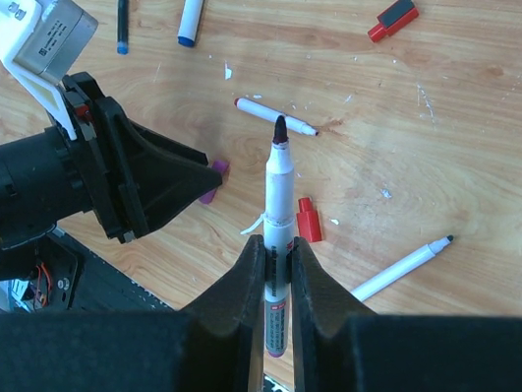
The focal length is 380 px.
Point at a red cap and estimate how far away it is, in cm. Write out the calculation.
Location: (309, 226)
Opposite edges: (304, 198), (311, 241)
Apparent span = sqrt((311 - 304)^2 + (241 - 198)^2) = 44 px
Actual span ≈ 3.2 cm
Depth = focal length * actual span / apparent span = 380 * 3.2 / 44 = 27.6 cm
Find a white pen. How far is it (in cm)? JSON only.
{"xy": [248, 105], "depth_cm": 31.6}
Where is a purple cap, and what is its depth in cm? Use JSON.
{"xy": [221, 166], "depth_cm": 33.4}
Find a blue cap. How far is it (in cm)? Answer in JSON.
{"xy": [184, 41], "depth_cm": 35.7}
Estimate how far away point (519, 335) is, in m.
0.033
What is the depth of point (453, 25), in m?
0.245
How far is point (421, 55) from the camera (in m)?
0.255
